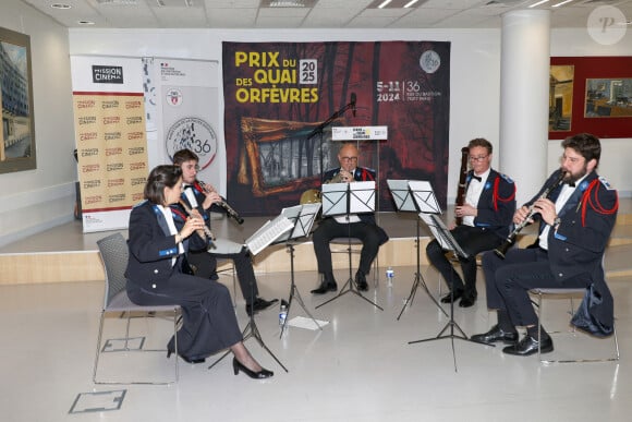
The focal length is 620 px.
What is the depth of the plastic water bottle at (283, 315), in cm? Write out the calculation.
Endpoints: (285, 300), (281, 326)
Real size ~ 19.6 cm
Size in pixels = sqrt((285 - 281)**2 + (326 - 300)**2) = 26 px
Distance from the camera = focal length * real size / size in pixels = 620 * 19.6 / 26 = 467.4 cm
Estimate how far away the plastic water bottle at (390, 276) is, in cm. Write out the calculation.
Endpoints: (389, 267), (389, 286)
Real size ~ 18.3 cm
Size in pixels = 286 - 267 = 19 px
Distance from the camera = focal length * real size / size in pixels = 620 * 18.3 / 19 = 597.2 cm
